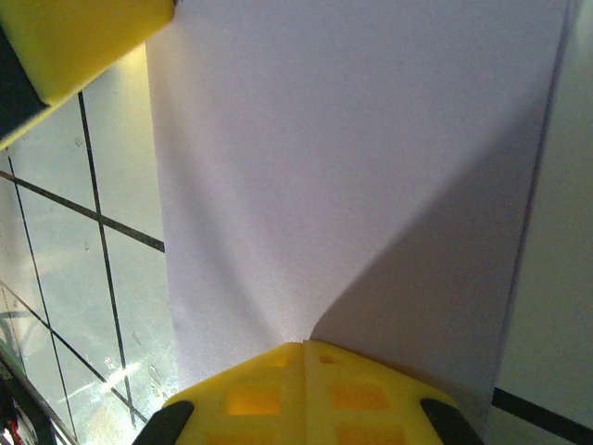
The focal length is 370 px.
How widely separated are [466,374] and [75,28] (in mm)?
101

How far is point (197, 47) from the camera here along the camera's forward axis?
0.09 meters

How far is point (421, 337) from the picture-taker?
0.07m

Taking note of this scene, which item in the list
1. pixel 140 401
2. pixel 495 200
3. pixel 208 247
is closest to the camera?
pixel 495 200

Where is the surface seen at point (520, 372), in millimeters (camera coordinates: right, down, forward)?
(38, 25, 62)

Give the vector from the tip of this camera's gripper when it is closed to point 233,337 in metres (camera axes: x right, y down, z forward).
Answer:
(-0.021, 0.000, 0.019)

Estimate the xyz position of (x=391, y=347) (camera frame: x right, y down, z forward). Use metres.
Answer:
(0.020, 0.026, 0.077)

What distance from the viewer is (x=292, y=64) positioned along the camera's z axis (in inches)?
2.92

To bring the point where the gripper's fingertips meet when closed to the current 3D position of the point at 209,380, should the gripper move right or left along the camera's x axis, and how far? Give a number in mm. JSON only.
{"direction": "left", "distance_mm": 19}

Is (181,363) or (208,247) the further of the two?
(181,363)

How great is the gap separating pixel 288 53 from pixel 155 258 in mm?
87

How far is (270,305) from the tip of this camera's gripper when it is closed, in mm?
17

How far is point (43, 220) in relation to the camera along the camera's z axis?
0.19 metres

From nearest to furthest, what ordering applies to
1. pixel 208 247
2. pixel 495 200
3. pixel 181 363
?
1. pixel 495 200
2. pixel 208 247
3. pixel 181 363

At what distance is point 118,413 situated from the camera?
200 mm

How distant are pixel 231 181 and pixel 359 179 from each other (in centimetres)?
3.7

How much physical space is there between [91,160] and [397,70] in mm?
125

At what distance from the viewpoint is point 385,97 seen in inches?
2.53

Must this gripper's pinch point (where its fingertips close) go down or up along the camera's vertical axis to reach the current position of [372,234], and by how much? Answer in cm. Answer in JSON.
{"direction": "up", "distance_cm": 3.3}

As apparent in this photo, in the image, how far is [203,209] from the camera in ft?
0.34

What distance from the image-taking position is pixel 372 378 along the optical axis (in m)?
0.07

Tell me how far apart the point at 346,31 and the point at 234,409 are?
75 millimetres

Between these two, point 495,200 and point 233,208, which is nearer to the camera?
point 495,200

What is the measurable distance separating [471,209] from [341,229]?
2.6 cm

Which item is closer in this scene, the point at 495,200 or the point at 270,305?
the point at 495,200

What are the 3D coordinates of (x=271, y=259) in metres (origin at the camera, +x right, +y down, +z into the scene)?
(-0.006, 0.008, 0.093)

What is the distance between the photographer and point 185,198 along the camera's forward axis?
10.9 centimetres
